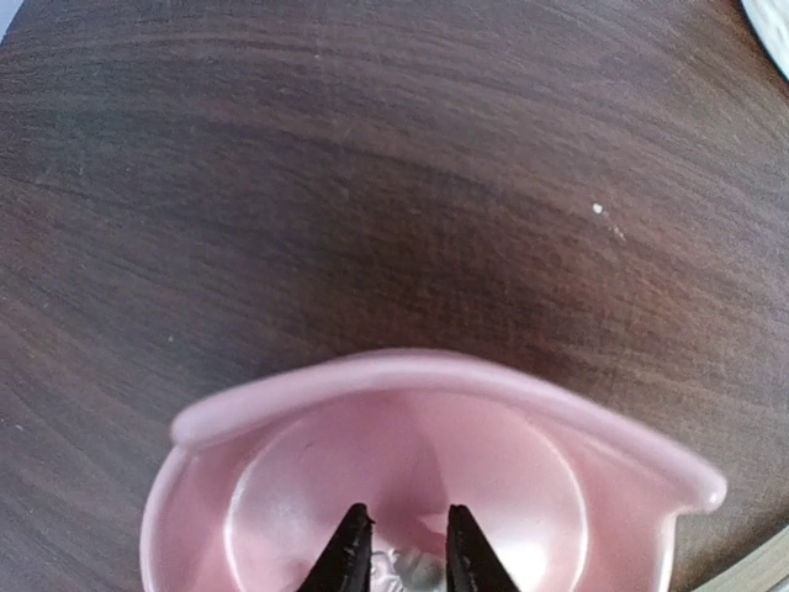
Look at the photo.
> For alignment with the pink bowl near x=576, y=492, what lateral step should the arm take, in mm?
Right: 49 millimeters
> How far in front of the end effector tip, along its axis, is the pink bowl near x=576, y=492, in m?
0.013 meters
